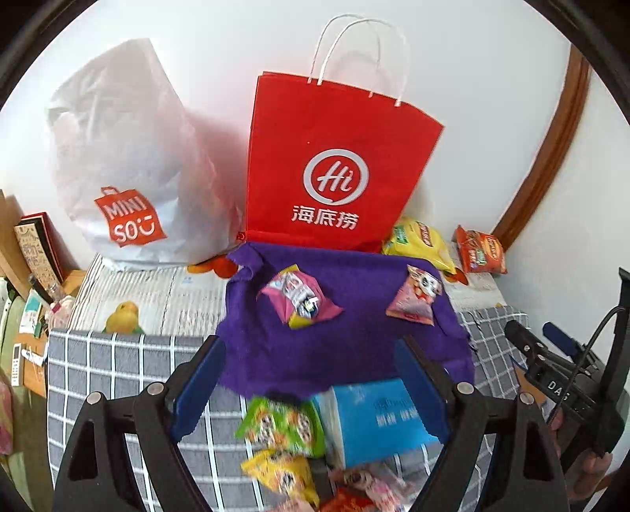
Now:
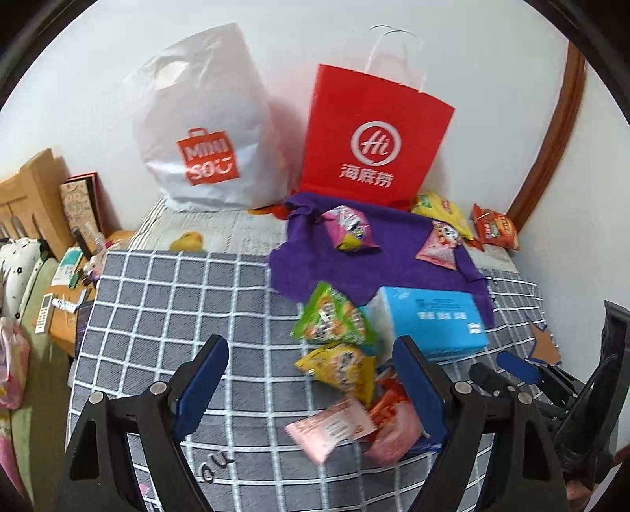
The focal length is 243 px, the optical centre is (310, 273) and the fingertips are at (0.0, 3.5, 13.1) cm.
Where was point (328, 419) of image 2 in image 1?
out of view
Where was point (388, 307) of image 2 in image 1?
[338, 415]
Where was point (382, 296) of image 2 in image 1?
[334, 400]
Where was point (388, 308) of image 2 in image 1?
[338, 418]
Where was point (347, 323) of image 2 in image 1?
[290, 435]
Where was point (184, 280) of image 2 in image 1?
[121, 369]
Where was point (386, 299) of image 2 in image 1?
[337, 406]
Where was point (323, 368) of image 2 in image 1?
[267, 478]
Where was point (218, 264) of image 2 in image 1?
[152, 351]
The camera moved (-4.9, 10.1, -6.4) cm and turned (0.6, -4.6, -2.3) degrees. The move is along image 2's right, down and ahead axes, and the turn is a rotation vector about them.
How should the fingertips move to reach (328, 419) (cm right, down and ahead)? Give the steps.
Same point in image 1: out of view, so can't triangulate
Depth by eye: about 20.9 cm
Right of the camera: about 1.8 cm
Down from the camera: about 14.4 cm
Offset = (right, down, depth) - fingertips = (1.8, 14.4, 20.9) - (0.0, 3.5, 13.1) = (1.8, 10.9, 7.8) cm
Between the fingers? no
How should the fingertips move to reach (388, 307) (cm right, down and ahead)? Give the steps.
Same point in image 1: (338, 415)
Lens distortion: too large to triangulate
Depth by eye: about 26.2 cm
Right of the camera: about 8.7 cm
Down from the camera: about 3.7 cm
Offset = (right, down, depth) - fingertips = (8.7, 3.7, 26.2) - (0.0, 3.5, 13.1) = (8.7, 0.2, 13.1) cm
Between the fingers? no
